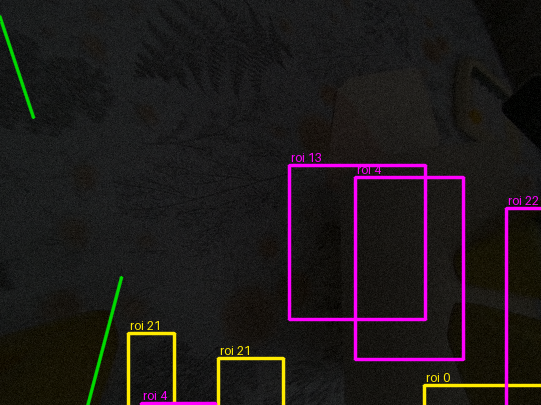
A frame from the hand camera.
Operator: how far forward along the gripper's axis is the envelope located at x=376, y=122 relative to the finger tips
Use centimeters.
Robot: Roughly 29.1 centimeters ahead of the tips.
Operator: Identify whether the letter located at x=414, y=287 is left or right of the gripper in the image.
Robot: Right!
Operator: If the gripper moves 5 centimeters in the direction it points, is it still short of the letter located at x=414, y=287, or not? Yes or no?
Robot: yes
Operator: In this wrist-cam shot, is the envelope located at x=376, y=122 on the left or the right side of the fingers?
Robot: The answer is right.
